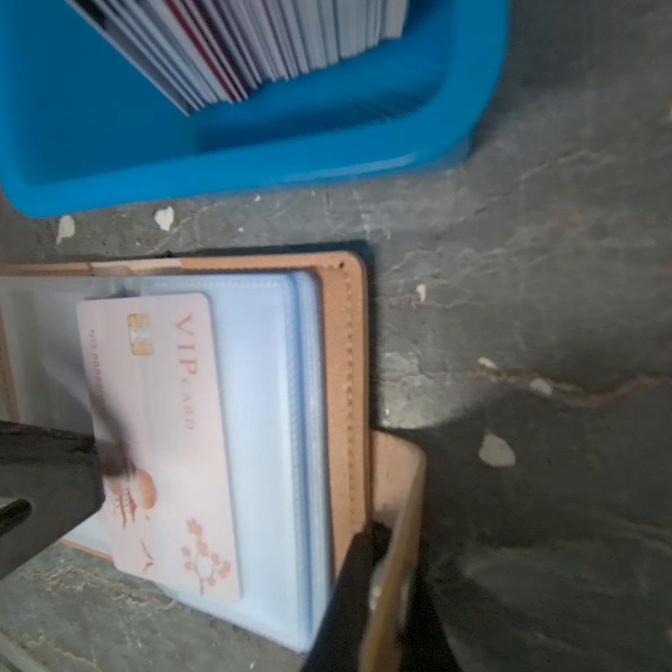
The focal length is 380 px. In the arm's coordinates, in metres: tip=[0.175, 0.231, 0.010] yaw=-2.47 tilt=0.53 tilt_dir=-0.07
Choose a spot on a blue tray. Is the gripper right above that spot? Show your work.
Blue tray: pixel (96, 143)
Going straight down, the gripper lands at: (387, 551)
Offset right in the picture ≈ -0.060 m
Offset up in the picture ≈ 0.091 m
Picture right, in the arm's axes = (cos(yaw), sin(yaw)) = (cos(-2.47), sin(-2.47)) = (-0.783, -0.622)
Picture up, in the arm's axes = (-sin(yaw), cos(yaw)) = (0.622, -0.783)
Move = offset right * picture right + offset up * picture up = -0.060 * (-0.783, -0.622) + 0.091 * (0.622, -0.783) = (0.104, -0.034) m
Goal = tip + move = (0.175, 0.231) + (0.104, -0.034) = (0.279, 0.197) m
Distance to move = sqrt(0.104^2 + (-0.034)^2) = 0.109 m
Lined up (within 0.02 m)? 0.109 >= 0.02, so no
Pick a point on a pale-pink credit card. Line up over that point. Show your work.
Pale-pink credit card: pixel (144, 337)
Going straight down, the gripper lands at: (387, 551)
Offset right in the picture ≈ -0.071 m
Offset up in the picture ≈ 0.049 m
Picture right, in the arm's axes = (cos(yaw), sin(yaw)) = (cos(-2.47), sin(-2.47)) = (-0.783, -0.622)
Picture up, in the arm's axes = (-sin(yaw), cos(yaw)) = (0.622, -0.783)
Move = offset right * picture right + offset up * picture up = -0.071 * (-0.783, -0.622) + 0.049 * (0.622, -0.783) = (0.086, 0.006) m
Goal = tip + move = (0.175, 0.231) + (0.086, 0.006) = (0.261, 0.237) m
Distance to move = sqrt(0.086^2 + 0.006^2) = 0.086 m
Lined up to begin with (within 0.02 m)? 0.086 >= 0.02, so no
